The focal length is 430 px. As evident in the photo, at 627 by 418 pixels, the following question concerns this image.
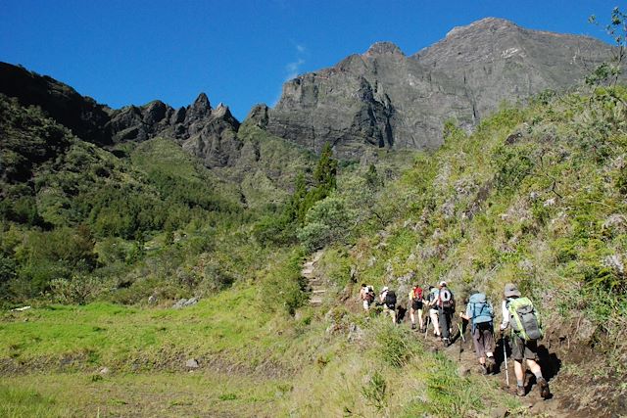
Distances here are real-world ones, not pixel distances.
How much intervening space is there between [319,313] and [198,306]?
9.59 m

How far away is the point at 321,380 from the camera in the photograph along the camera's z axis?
1111cm

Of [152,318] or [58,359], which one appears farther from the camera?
[152,318]

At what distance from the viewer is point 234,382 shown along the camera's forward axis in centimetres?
1560

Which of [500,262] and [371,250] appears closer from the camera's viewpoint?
[500,262]

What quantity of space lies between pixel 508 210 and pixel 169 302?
22.7m

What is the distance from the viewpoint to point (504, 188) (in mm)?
13797

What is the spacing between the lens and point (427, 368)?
7.39 m

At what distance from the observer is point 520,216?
1172 cm

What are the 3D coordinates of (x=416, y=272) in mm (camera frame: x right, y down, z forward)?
(3640, 2243, 15148)

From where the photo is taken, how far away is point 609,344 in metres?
6.23

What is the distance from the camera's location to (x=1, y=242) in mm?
65938

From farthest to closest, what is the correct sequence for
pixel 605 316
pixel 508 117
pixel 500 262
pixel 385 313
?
1. pixel 508 117
2. pixel 385 313
3. pixel 500 262
4. pixel 605 316

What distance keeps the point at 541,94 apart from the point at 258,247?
24.9 m

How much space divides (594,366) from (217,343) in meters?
15.2

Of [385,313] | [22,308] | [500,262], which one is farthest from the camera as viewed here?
[22,308]

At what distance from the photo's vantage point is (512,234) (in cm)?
1136

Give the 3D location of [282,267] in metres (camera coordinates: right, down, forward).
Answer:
(-1.80, 3.44, 25.16)

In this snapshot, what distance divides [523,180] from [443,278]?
3.79 meters

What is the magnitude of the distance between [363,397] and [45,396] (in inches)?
365

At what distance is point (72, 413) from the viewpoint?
1053cm

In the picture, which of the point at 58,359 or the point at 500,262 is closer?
the point at 500,262

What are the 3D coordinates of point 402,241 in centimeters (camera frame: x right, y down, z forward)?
(384, 140, 1862)
